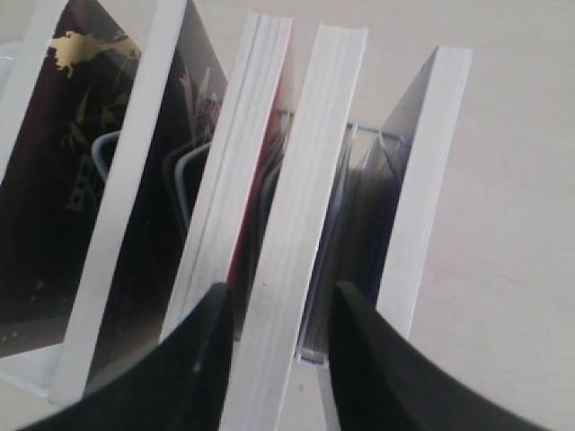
Q1. Range to pixel 75,108?
A1. 18.3 centimeters

Q2. Quick one: depth of pixel 178,341?
A2. 8.5 centimeters

Q3. Which has the lower depth value, pixel 142,298 or the tan-spined book near 301,225?
A3. The tan-spined book near 301,225

Q4. The blue book near 426,179 or pixel 544,276, which one's closer?
A4. The blue book near 426,179

Q5. How long would a straight line from the tan-spined book near 301,225 to the blue book near 426,179 be?
A5. 4.3 centimeters

